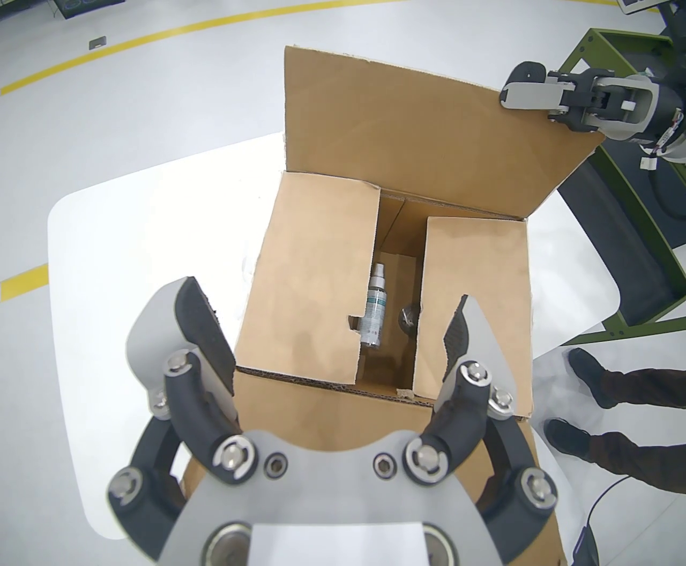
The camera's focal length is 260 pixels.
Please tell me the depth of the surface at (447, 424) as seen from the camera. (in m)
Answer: 0.067 m
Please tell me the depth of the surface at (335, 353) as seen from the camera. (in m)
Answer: 0.249 m
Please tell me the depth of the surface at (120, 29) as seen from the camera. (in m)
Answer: 1.494 m
